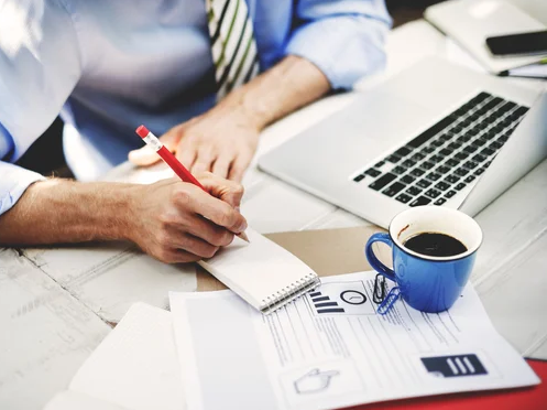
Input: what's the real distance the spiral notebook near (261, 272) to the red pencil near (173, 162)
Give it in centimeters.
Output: 14.1
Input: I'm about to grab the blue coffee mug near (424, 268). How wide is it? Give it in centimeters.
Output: 9.4
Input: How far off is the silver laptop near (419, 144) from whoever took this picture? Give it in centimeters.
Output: 105.0
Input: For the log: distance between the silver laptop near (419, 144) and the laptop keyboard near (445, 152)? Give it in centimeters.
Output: 3.2
